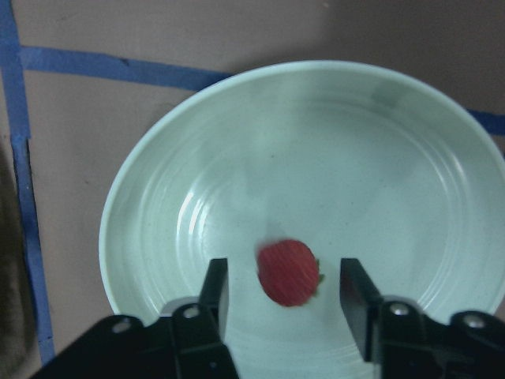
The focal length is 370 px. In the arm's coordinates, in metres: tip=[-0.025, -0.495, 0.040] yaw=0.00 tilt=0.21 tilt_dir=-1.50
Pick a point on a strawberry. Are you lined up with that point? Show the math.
Strawberry: pixel (288, 266)
Going straight down, the gripper lands at: (281, 236)
Gap right in the picture ≈ 0.003 m
Gap up in the picture ≈ -0.016 m
Picture right, in the arm's axes = (cos(yaw), sin(yaw)) = (cos(0.00), sin(0.00)) = (1.000, 0.000)
Picture up, in the arm's axes = (-sin(yaw), cos(yaw)) = (0.000, 1.000)
Move = gap right × picture right + gap up × picture up = 0.003 × (1.000, 0.000) + (-0.016) × (0.000, 1.000) = (0.003, -0.016) m
New position = tip + move = (-0.025, -0.495) + (0.003, -0.016) = (-0.022, -0.511) m
Distance to move = √(0.003² + (-0.016)²) = 0.016 m
Lined up (within 0.02 m)? 0.016 < 0.02, so yes
